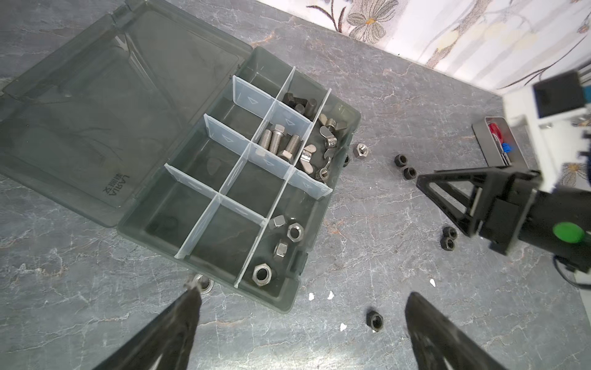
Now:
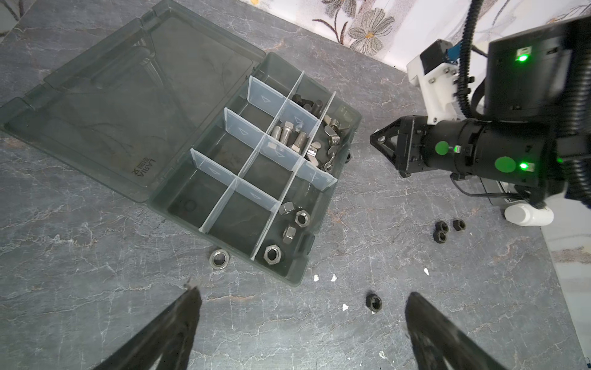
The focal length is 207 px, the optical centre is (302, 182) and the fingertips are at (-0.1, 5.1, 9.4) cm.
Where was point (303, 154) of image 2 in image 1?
[295, 160]
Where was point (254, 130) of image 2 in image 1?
[238, 137]
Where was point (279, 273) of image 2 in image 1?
[270, 293]
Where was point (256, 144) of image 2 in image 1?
[241, 152]
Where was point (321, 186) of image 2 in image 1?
[316, 195]
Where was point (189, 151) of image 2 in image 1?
[164, 167]
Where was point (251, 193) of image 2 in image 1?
[236, 208]
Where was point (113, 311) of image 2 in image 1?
[86, 346]
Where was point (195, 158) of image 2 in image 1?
[172, 173]
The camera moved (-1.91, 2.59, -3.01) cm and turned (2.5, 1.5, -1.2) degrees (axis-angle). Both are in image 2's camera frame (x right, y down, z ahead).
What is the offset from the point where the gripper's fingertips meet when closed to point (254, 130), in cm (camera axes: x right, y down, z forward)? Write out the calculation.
Same point in image 1: (238, 137)
Lens distortion: small
Without the rotation = (238, 137) rotated by (-2.5, -1.5, 1.2) degrees = (233, 145)
Disparity in x = 233 - 254 = -21 px
Pixels from centre = 233 - 302 = -69 px
Depth = (focal length × move right - pixels from centre × move ahead) / disparity = (207 × (-1.91) - (-69) × (-3.01)) / (-21) = (-395.37 - 207.69) / (-21) = -603.06 / (-21) = 28.7 cm
Right of the camera ≈ -6.6 cm
Down from the camera ≈ -6.8 cm
Offset = (right, down, depth) - fingertips = (-6.6, -6.8, 28.7) - (-0.1, 5.1, 9.4) = (-6.5, -11.9, 19.3) cm
Would closing now pinch that exact spot? no
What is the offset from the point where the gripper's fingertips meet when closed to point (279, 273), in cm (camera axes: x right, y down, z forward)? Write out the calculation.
Same point in image 1: (270, 293)
Lens distortion: small
Without the rotation = (270, 293) rotated by (-2.5, -1.5, 1.2) degrees = (261, 305)
Disparity in y = 305 - 273 = 32 px
Pixels from centre = 305 - 182 = 123 px
Depth = (focal length × move down - pixels from centre × move ahead) / disparity = (207 × 2.59 - 123 × (-3.01)) / 32 = (536.13 - (-370.23)) / 32 = 906.36 / 32 = 28.3 cm
Right of the camera ≈ -3.1 cm
Down from the camera ≈ 11.6 cm
Offset = (right, down, depth) - fingertips = (-3.1, 11.6, 28.3) - (-0.1, 5.1, 9.4) = (-3.0, 6.5, 18.9) cm
Would closing now pinch that exact spot? no
